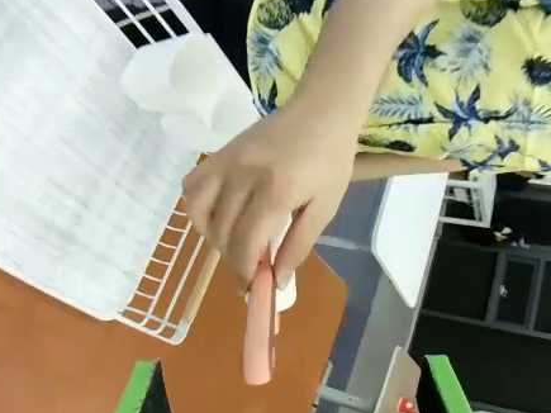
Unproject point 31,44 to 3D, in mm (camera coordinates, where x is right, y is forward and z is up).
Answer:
(-272, 442, 184)

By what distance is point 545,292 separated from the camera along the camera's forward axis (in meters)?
4.448

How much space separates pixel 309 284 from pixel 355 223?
6.985ft

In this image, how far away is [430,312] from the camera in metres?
5.053

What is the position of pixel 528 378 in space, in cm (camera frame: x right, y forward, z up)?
(267.7, 408.9, -177.0)

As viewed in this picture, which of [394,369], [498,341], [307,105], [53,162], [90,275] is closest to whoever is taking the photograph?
[307,105]

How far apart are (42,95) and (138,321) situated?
1.088 ft

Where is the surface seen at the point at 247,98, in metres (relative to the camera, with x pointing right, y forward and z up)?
(-0.034, 0.555, 0.134)

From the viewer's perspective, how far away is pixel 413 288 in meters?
1.608

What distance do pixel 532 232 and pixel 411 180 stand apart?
14.010ft

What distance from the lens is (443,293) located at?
5.084m

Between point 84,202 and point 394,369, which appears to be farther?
point 394,369

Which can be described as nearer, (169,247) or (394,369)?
(169,247)

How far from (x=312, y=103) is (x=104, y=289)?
0.389 meters

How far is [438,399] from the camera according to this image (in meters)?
0.112

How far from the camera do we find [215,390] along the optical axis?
2.557 ft

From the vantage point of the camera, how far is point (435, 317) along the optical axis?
499.7 cm

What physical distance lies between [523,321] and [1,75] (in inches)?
204.80

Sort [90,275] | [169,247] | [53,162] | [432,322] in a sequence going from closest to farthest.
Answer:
1. [53,162]
2. [90,275]
3. [169,247]
4. [432,322]

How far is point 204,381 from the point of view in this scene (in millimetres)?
751

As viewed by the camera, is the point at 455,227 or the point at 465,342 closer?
the point at 465,342

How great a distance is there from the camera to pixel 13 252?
45.3 centimetres

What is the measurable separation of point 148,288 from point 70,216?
167mm
